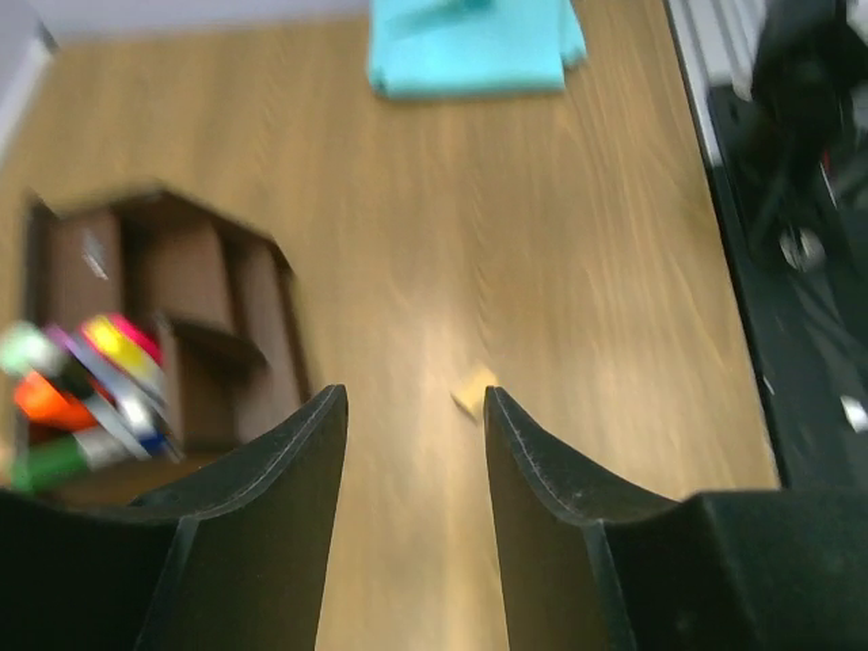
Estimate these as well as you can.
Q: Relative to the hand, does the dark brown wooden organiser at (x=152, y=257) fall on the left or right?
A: left
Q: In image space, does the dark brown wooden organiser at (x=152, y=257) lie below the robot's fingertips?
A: no
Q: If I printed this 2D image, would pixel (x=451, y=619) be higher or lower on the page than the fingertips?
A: lower
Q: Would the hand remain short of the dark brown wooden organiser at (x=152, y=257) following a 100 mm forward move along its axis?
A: yes
